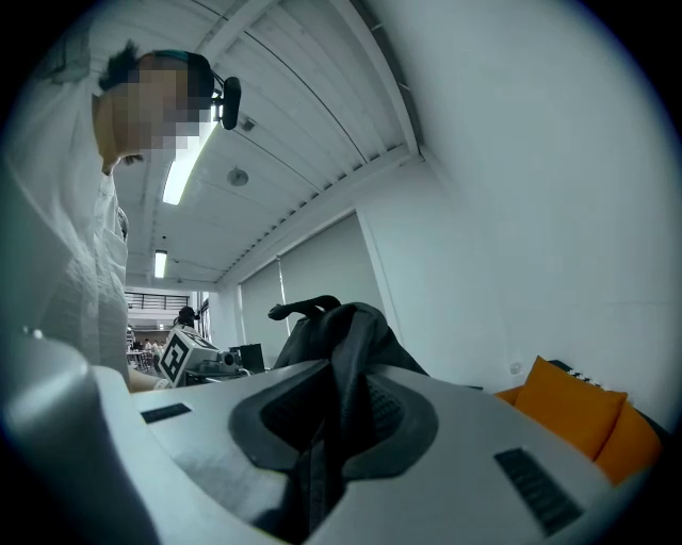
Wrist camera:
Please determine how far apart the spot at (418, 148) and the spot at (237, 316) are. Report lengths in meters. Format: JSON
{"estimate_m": 4.108}

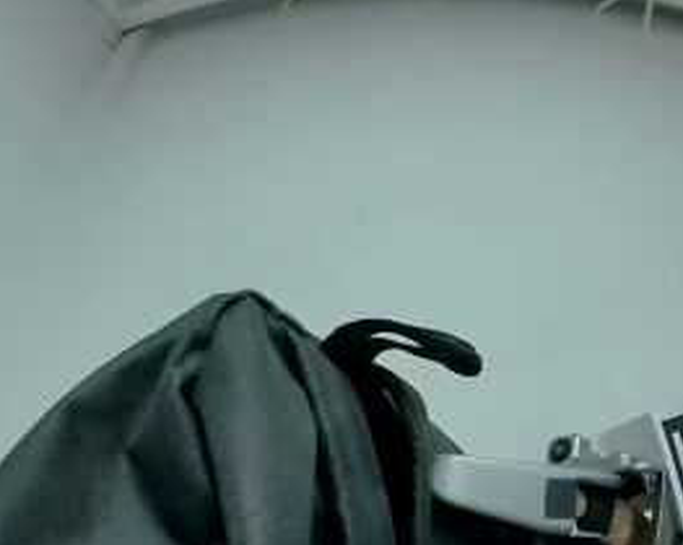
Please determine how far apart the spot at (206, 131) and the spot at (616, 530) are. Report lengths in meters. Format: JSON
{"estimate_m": 1.430}

